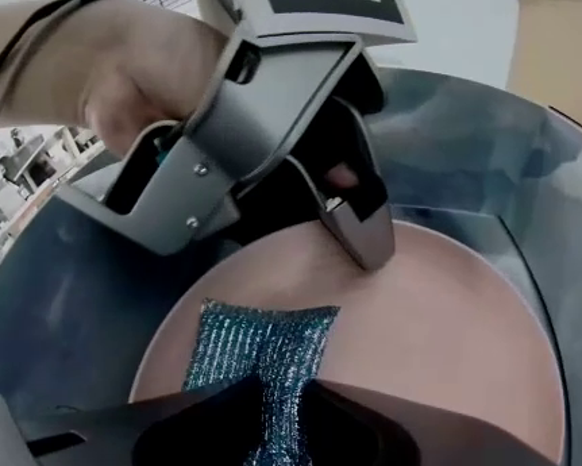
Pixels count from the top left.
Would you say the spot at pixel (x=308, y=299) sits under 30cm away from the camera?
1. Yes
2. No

1

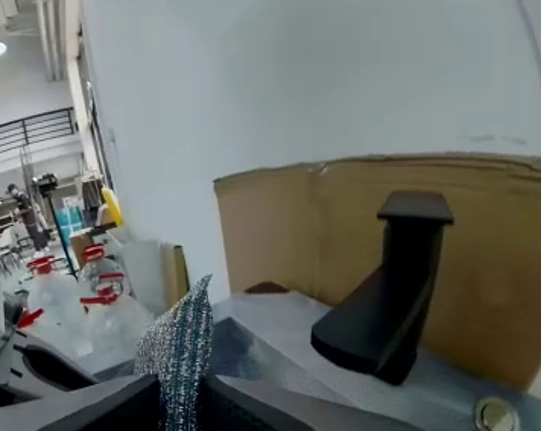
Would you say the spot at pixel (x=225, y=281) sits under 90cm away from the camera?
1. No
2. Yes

2

